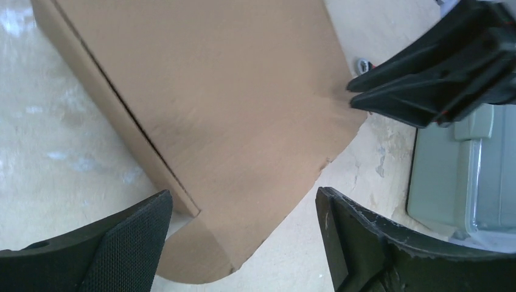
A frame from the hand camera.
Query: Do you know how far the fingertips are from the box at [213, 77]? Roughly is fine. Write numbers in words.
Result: Eleven centimetres
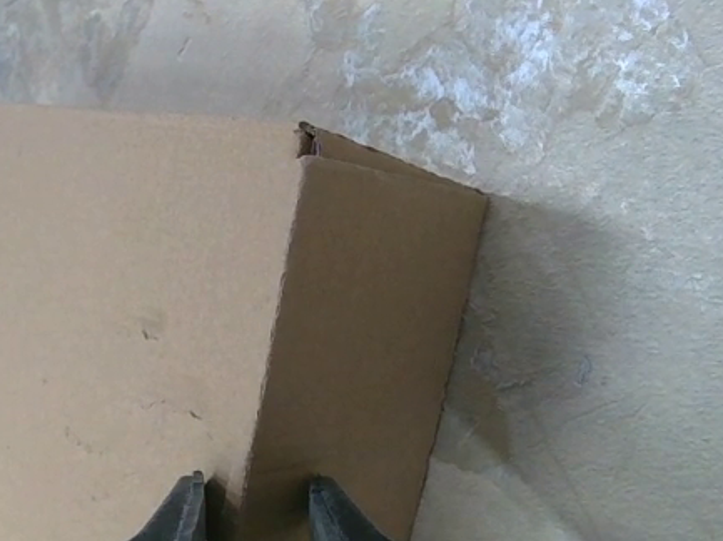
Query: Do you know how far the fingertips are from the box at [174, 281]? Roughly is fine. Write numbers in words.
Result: Four centimetres
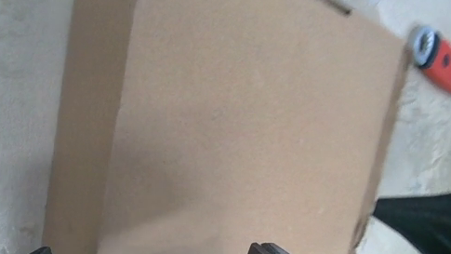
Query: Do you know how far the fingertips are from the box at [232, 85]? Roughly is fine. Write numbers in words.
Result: Seven centimetres
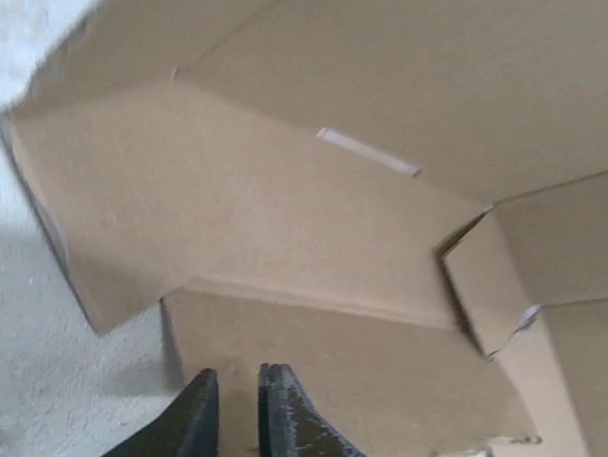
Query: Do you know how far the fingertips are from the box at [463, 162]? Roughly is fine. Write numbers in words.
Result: Fifteen centimetres
